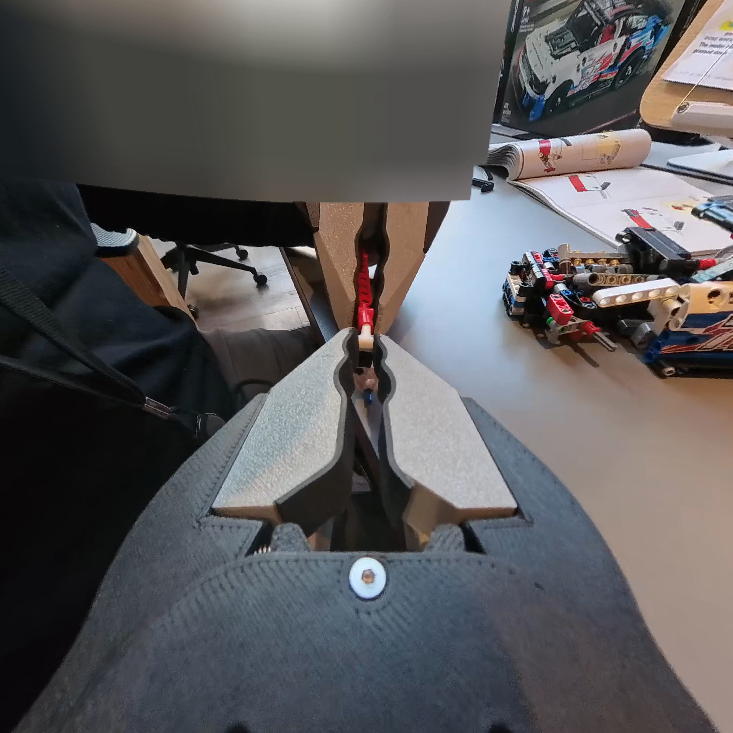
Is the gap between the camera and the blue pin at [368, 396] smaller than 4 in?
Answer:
No
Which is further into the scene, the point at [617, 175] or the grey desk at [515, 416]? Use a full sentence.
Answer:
Of the point at [617, 175] and the grey desk at [515, 416], the more distant from the viewpoint is the point at [617, 175].
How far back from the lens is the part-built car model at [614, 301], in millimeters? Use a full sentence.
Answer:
In this image, the depth of the part-built car model at [614, 301] is roughly 179 mm.
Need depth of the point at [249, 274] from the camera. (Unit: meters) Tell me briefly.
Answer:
The point at [249, 274] sits 1.732 m from the camera.
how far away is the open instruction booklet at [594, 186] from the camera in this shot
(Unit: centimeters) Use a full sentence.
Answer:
Measured from the camera, the open instruction booklet at [594, 186] is 40.4 cm away.
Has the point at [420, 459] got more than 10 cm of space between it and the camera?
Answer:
No
